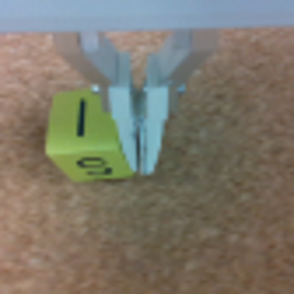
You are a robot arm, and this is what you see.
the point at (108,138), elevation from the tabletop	3 cm
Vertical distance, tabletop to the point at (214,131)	0 cm
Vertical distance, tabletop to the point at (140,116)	3 cm
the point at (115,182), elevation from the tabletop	0 cm
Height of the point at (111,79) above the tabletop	7 cm
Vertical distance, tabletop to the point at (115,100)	6 cm
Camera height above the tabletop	18 cm
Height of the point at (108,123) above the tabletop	3 cm
